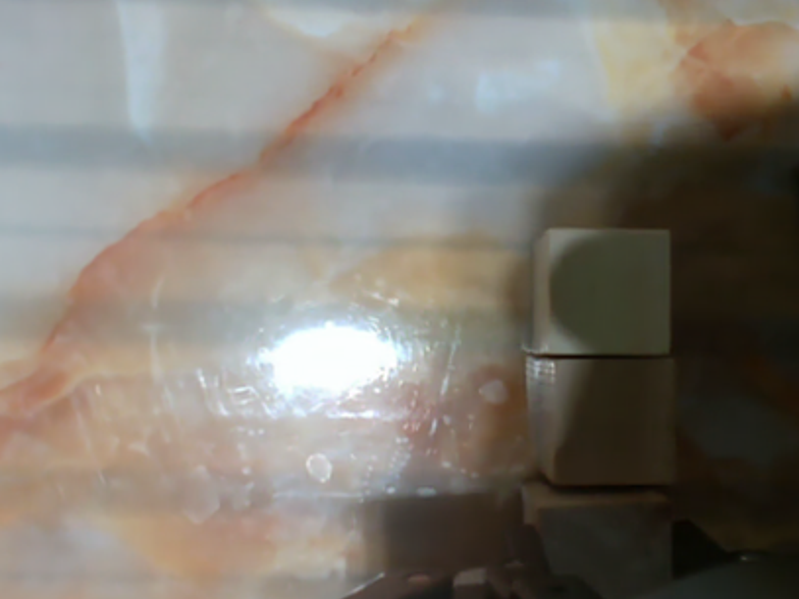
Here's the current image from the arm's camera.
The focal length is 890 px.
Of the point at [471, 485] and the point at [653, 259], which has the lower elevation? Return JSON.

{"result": "point at [471, 485]"}

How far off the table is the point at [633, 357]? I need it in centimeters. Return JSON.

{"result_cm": 3}

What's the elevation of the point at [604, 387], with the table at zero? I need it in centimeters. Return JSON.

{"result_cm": 3}

